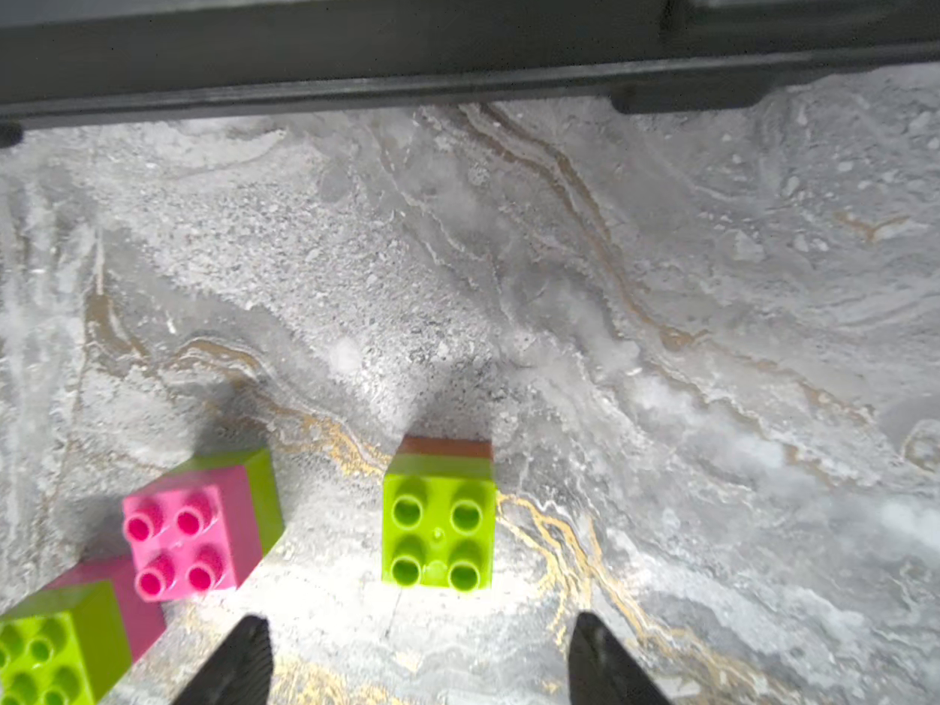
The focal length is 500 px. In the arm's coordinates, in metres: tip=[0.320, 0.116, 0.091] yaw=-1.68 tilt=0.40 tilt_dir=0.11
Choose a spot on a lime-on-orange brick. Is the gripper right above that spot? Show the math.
Lime-on-orange brick: pixel (439, 530)
Going straight down, the gripper lands at: (440, 538)
Offset right in the image ≈ 0.000 m
Offset up in the image ≈ 0.002 m
Image right, in the arm's axes = (cos(yaw), sin(yaw)) = (cos(-1.68), sin(-1.68)) = (-0.109, -0.994)
Image up, in the arm's axes = (-sin(yaw), cos(yaw)) = (0.994, -0.109)
Move = offset right * image right + offset up * image up = 0.000 * (-0.109, -0.994) + 0.002 * (0.994, -0.109) = (0.002, 0.000) m
New position = tip + move = (0.320, 0.116) + (0.002, 0.000) = (0.322, 0.116) m
Length of the move = sqrt(0.002^2 + 0.000^2) = 0.002 m
Lined up (within 0.02 m)? 0.002 < 0.02, so yes
